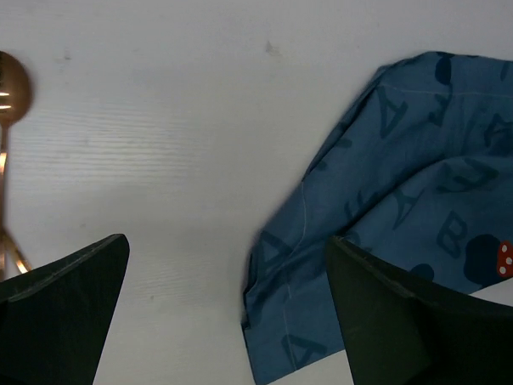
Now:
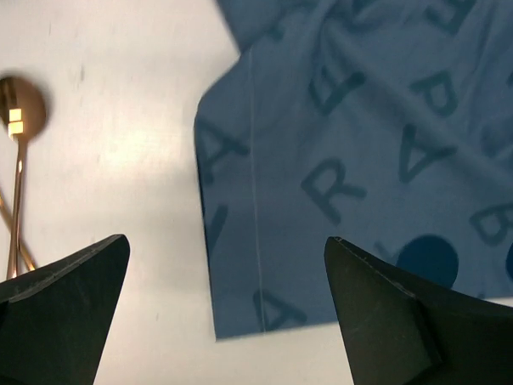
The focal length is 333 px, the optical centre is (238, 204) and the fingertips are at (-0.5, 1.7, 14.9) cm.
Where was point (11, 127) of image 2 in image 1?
out of view
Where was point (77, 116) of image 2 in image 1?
[63, 98]
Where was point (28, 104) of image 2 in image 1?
[15, 84]
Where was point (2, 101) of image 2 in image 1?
out of view
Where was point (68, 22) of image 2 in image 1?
[51, 7]
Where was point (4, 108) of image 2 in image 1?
out of view
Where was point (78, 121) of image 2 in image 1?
[64, 104]
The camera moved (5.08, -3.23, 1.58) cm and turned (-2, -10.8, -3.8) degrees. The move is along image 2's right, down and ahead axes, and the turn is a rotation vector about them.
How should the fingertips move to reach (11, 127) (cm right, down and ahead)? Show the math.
Same point in image 1: out of view, so can't triangulate
Depth by eye ≈ 26.4 cm
Right of the camera ≈ -18.3 cm
Down from the camera ≈ -6.1 cm
From the fingertips = (right, down, depth) - fingertips = (-18.3, -6.1, 26.4) - (-0.5, 1.7, 14.9) = (-17.8, -7.8, 11.5) cm
Between the fingers? no
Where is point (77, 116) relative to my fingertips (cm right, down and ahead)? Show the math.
Same point in image 1: (63, 98)
Lens distortion: small
Corrected for the turn = (63, 98) rotated by (2, 10.8, 3.8) degrees = (142, 85)
Disparity in x = 142 - 77 = 65 px
Pixels from centre = 142 - 238 = -96 px
Depth = (focal length × move right - pixels from centre × move ahead) / disparity = (333 × 5.08 - (-96) × 1.58) / 65 = (1691.64 - (-151.68)) / 65 = 1843.32 / 65 = 28.4 cm
Right of the camera ≈ -13.8 cm
Down from the camera ≈ -7.6 cm
From the fingertips = (right, down, depth) - fingertips = (-13.8, -7.6, 28.4) - (-0.5, 1.7, 14.9) = (-13.3, -9.3, 13.5) cm
Between the fingers? no
